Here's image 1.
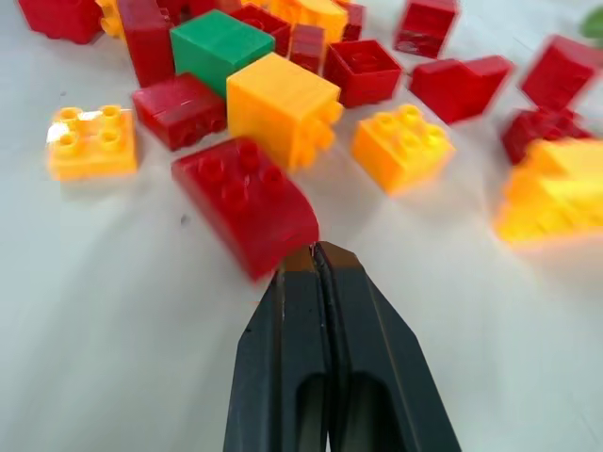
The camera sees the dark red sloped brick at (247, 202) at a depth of 12.8 centimeters.
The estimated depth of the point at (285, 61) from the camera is 16.0 centimeters.
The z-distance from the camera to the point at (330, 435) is 6.4 centimeters.
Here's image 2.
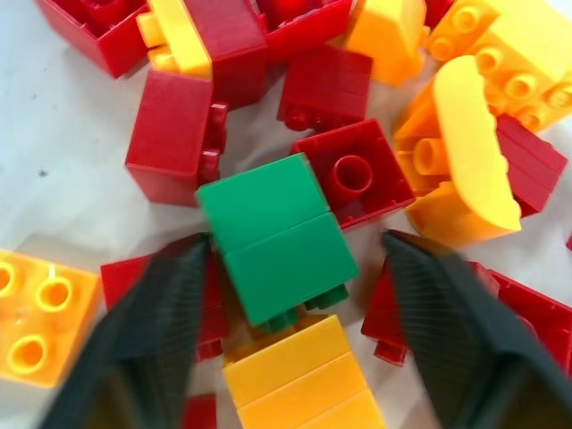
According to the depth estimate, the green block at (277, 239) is 9.2 centimeters from the camera.
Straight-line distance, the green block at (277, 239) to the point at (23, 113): 9.6 centimeters.
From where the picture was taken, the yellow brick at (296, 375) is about 9.1 centimeters away.
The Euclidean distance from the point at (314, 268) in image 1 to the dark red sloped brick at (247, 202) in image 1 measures 5.7 centimeters.
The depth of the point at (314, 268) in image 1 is 7.8 centimeters.
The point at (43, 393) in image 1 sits 10.4 centimeters from the camera.
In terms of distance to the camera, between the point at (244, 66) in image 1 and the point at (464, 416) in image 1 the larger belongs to the point at (244, 66) in image 1.
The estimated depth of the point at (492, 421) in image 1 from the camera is 11.2 centimeters.
